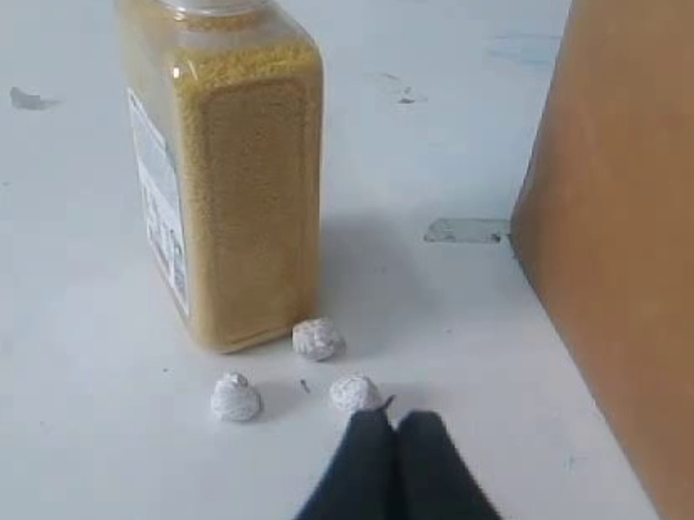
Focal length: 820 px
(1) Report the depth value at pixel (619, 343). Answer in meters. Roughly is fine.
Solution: 0.30 meters
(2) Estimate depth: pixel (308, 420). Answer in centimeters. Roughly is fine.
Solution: 31 centimeters
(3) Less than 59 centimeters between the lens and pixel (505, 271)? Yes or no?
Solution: yes
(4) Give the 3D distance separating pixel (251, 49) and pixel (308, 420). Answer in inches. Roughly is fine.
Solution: 5 inches
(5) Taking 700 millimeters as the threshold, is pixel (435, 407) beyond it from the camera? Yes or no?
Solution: no
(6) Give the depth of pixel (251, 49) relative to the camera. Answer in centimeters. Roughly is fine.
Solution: 27 centimeters
